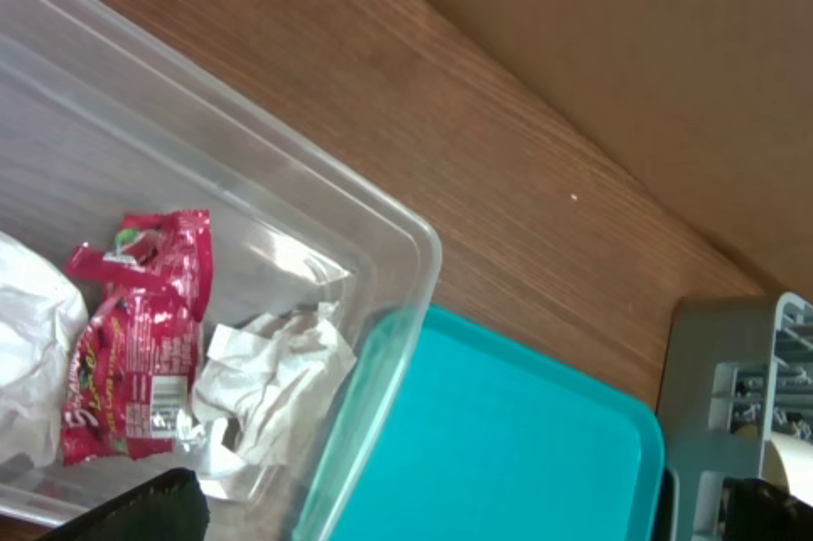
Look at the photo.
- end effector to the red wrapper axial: 16.8 cm.
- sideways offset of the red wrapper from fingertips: Left: 17.4 cm.
